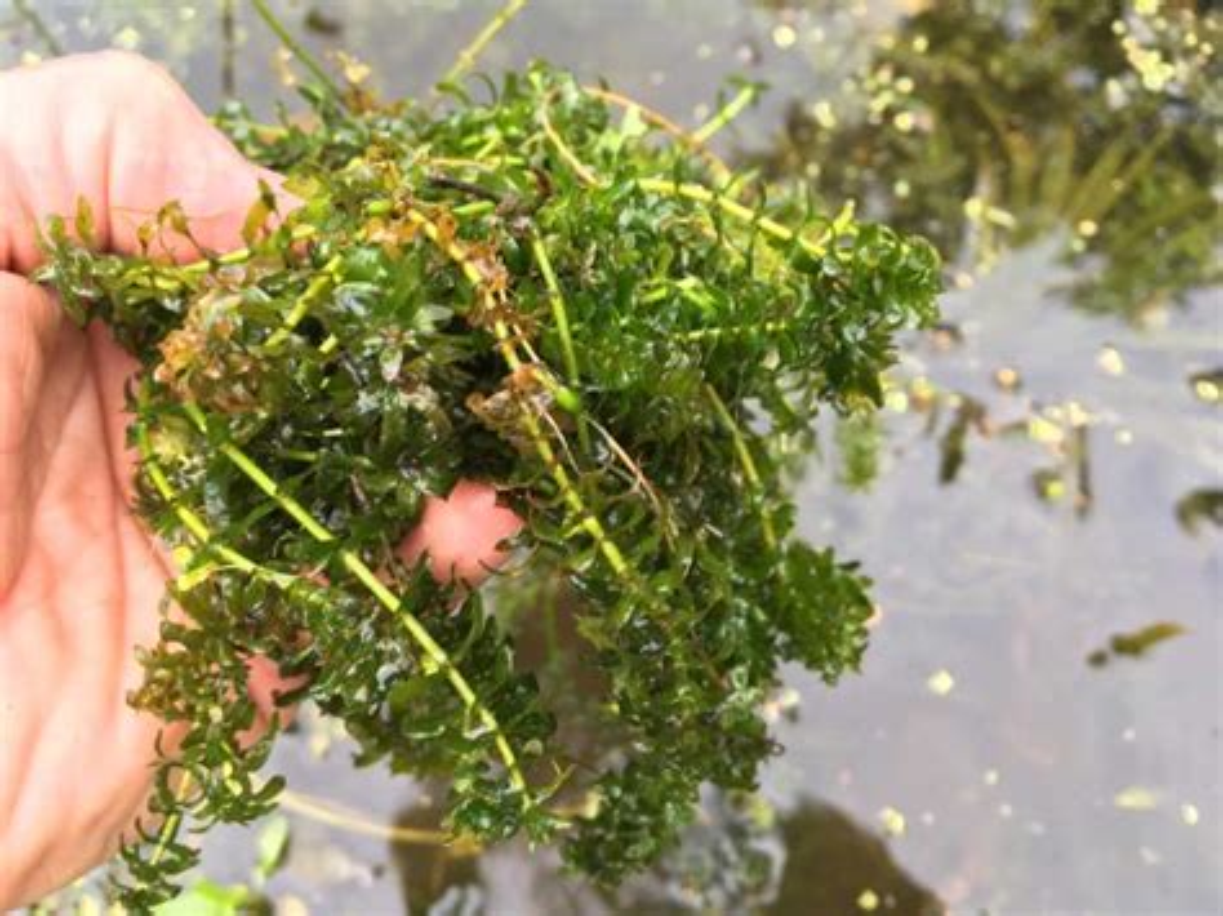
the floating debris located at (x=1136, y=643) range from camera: 52 cm
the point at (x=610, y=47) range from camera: 56 cm
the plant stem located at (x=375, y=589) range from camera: 32 cm
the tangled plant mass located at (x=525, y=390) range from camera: 30 cm
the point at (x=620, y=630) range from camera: 34 cm
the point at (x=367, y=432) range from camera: 32 cm
